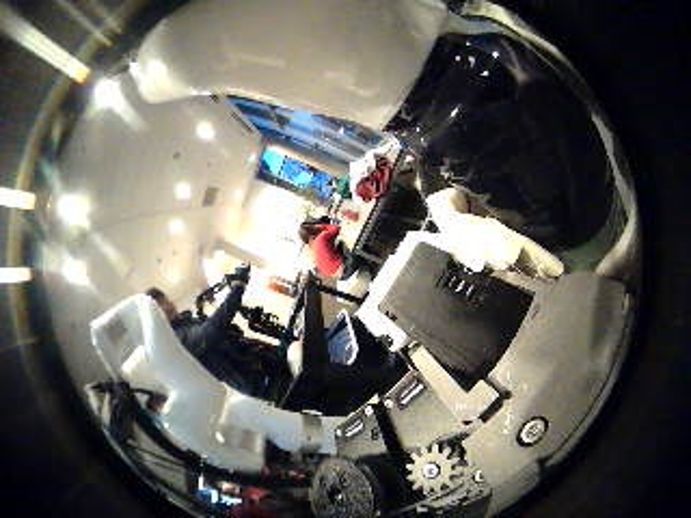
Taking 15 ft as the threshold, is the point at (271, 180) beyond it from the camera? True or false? True.
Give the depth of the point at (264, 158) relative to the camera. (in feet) 18.9 ft.
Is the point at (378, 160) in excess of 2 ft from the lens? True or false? True.
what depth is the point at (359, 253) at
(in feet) 4.1 ft.
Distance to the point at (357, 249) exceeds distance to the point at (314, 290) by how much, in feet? 0.6 ft.
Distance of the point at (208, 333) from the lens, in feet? 2.0 ft.
